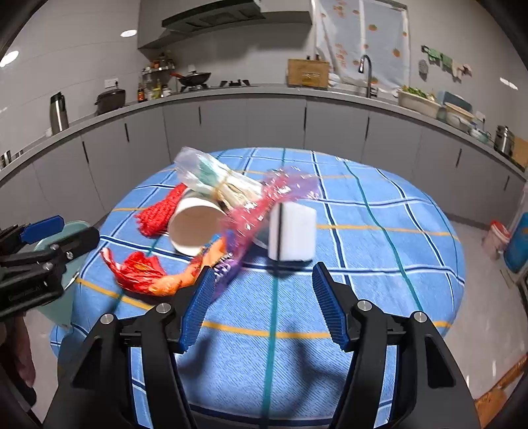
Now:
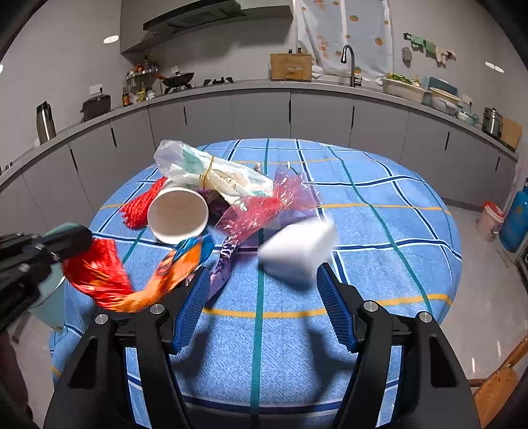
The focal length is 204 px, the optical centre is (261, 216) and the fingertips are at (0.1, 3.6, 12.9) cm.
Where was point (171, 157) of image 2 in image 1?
[188, 164]
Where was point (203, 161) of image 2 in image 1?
[219, 173]
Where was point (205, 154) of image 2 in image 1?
[223, 166]
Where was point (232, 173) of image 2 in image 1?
[246, 189]
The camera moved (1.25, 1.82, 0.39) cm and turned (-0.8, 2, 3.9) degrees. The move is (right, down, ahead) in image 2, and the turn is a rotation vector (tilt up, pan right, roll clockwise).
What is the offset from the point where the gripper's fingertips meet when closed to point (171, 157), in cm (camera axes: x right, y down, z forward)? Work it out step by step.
In image 1: (188, 164)
Lens distortion: too large to triangulate
Estimated depth ≈ 20.4 cm
Right of the camera ≈ -10.0 cm
Down from the camera ≈ -6.6 cm
From the fingertips = (right, down, depth) − fingertips = (-10.0, -6.6, 20.4) − (0.1, 3.6, 12.9) = (-10.1, -10.2, 7.5) cm
Between the fingers? no
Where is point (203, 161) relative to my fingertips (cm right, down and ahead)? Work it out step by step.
In image 1: (219, 173)
Lens distortion: too large to triangulate
Estimated depth ≈ 21.4 cm
Right of the camera ≈ -6.4 cm
Down from the camera ≈ -6.1 cm
From the fingertips = (right, down, depth) − fingertips = (-6.4, -6.1, 21.4) − (0.1, 3.6, 12.9) = (-6.5, -9.7, 8.5) cm
Between the fingers? no
